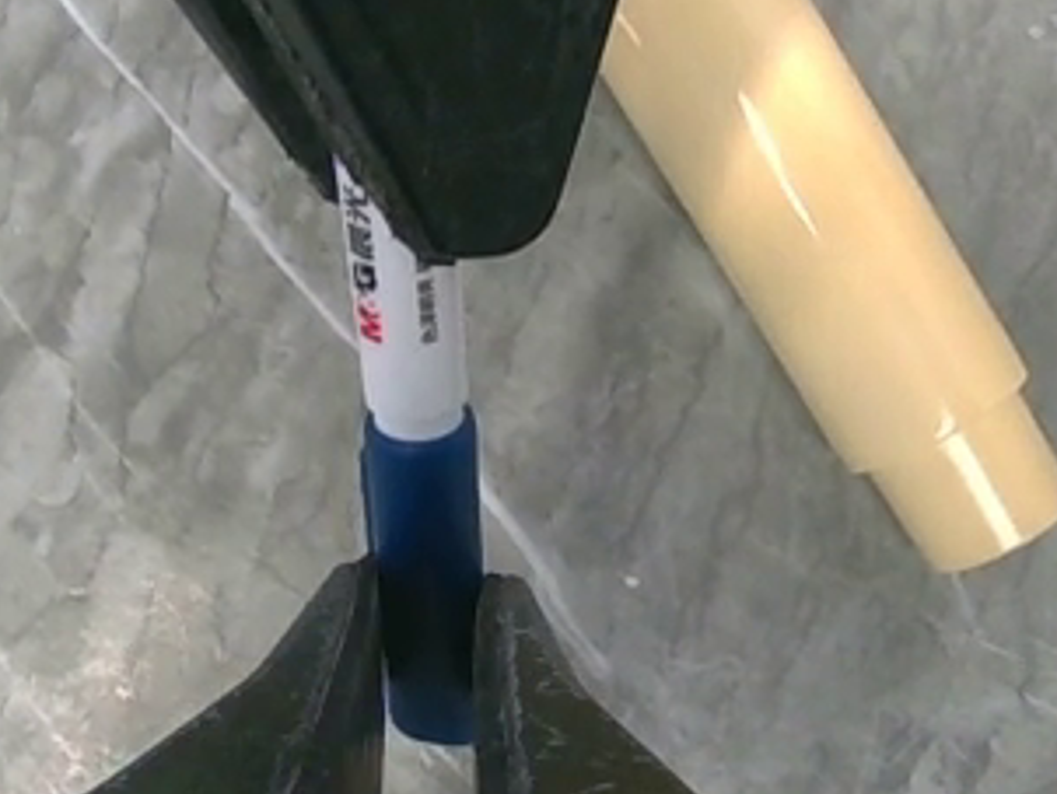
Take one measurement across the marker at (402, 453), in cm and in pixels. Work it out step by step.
Actual span ≈ 1.1 cm
Edge pixels: (363, 457), (475, 448)
Apparent span = √((475 - 363)² + (457 - 448)²) = 112 px
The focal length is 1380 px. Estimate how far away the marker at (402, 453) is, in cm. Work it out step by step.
Depth = focal length · actual span / apparent span = 1380 · 1.1 / 112 = 13.6 cm
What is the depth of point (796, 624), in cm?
22.7
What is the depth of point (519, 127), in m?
0.109
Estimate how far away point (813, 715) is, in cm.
22.6
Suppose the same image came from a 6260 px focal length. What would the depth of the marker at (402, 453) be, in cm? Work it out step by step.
Depth = focal length · actual span / apparent span = 6260 · 1.1 / 112 = 61.5 cm
